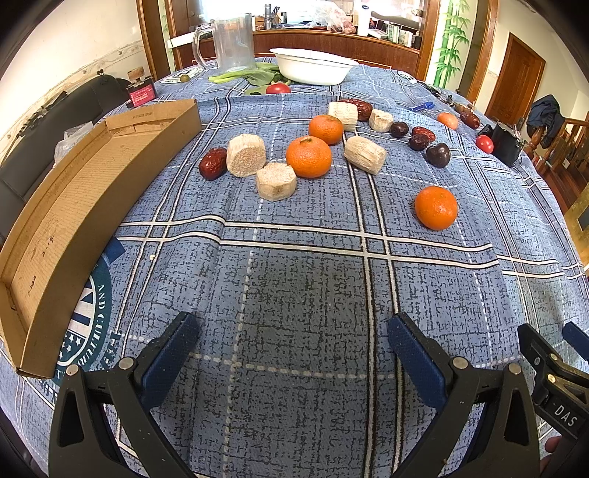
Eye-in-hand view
In camera coordinates, pixel (115,229) has a depth of 14.3 cm.
In camera coordinates, pixel (170,179) has a depth of 17.7 cm.
In camera coordinates, pixel (306,158) has a depth of 15.5 cm.
In camera coordinates, pixel (324,92) has a depth of 28.2 cm.
